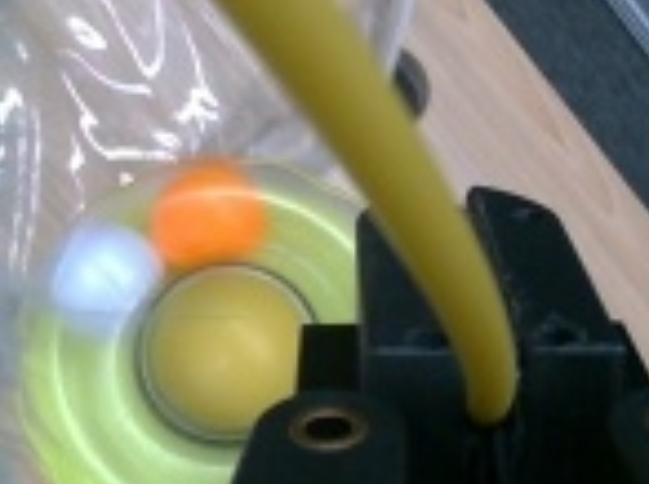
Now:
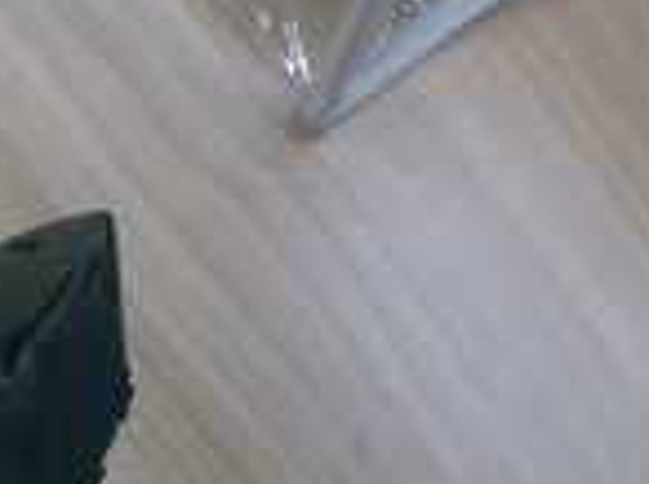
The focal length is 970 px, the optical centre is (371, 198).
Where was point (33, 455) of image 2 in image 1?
on the gripper
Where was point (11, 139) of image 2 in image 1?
out of view
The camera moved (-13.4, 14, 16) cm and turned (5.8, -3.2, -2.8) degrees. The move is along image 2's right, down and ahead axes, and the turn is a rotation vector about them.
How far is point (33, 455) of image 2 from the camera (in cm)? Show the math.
Same point in image 1: it moves with the camera, so can't triangulate
Estimated depth ~ 7.4 cm
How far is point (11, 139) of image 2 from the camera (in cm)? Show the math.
Same point in image 1: out of view, so can't triangulate
Estimated depth ~ 25.3 cm
